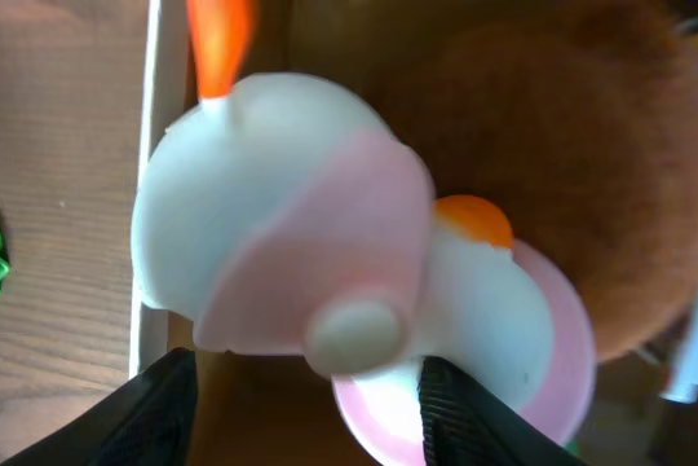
1. Along the gripper's pointing direction, would the brown plush seen at 516,128 lie beyond a 0.04 m advance? True or false?
True.
2. Sideways and up-down adjustment to point the claw at the brown plush seen at 516,128? Answer in a sentence.
The in-plane displacement between the gripper axis and the brown plush seen at 516,128 amounts to 0.076 m to the right and 0.042 m up.
